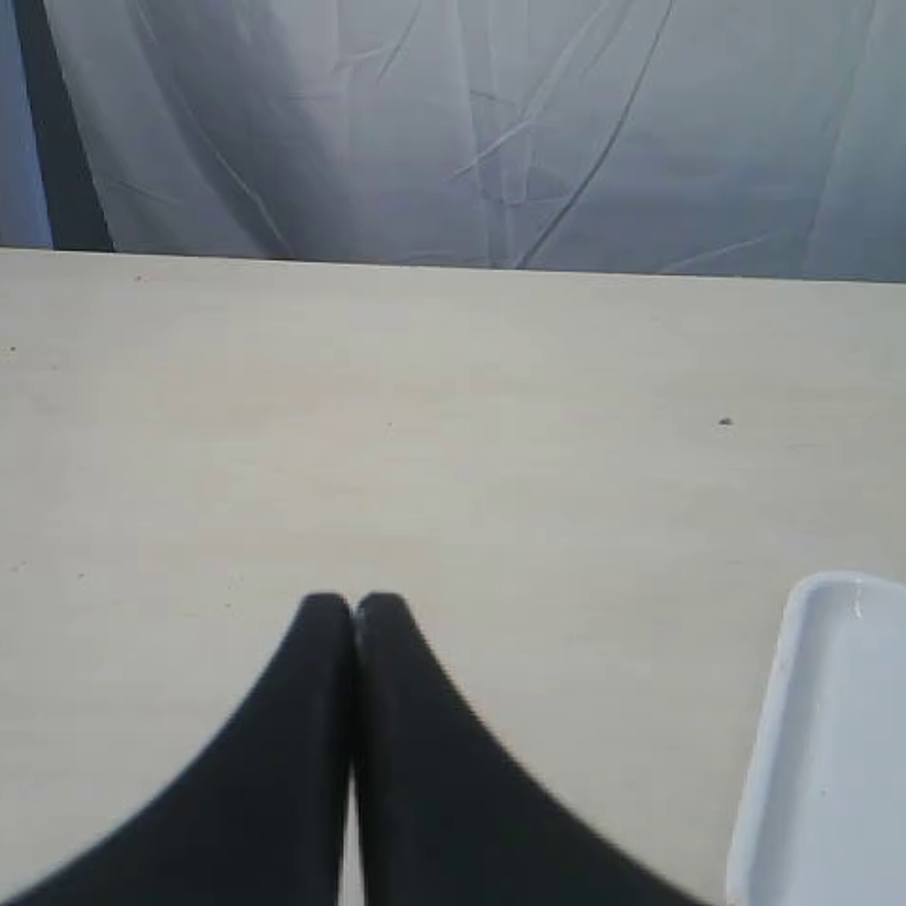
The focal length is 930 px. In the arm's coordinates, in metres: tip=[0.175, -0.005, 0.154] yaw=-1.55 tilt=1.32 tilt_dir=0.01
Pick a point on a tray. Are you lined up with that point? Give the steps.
Tray: pixel (822, 757)
Where the gripper would land if it went straight down: below the image
Error right in the image ≈ 0.164 m
Error up in the image ≈ 0.112 m
Image right, in the arm's axes = (cos(yaw), sin(yaw)) = (cos(-1.55), sin(-1.55)) = (0.021, -1.000)
Image up, in the arm's axes = (-sin(yaw), cos(yaw)) = (1.000, 0.021)
Move = error right × image right + error up × image up = 0.164 × (0.021, -1.000) + 0.112 × (1.000, 0.021) = (0.115, -0.162) m
Target = tip + move = (0.175, -0.005) + (0.115, -0.162) = (0.290, -0.167) m
Distance to move = √(0.115² + (-0.162)²) = 0.199 m
Lined up (within 0.02 m)? 0.199 ≥ 0.02, so no
